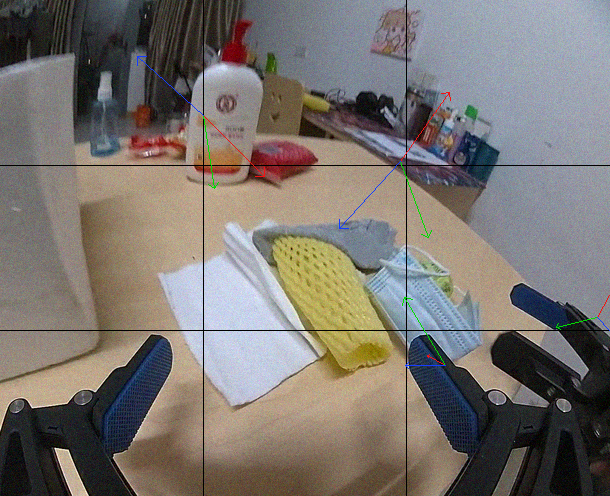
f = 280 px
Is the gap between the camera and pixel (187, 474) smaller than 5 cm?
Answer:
no
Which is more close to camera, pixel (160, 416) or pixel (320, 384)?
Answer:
pixel (160, 416)
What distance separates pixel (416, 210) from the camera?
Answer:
43 cm
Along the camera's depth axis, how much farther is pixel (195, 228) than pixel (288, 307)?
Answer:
7 cm
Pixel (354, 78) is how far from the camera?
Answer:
140 cm
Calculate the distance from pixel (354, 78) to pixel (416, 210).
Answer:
134 cm
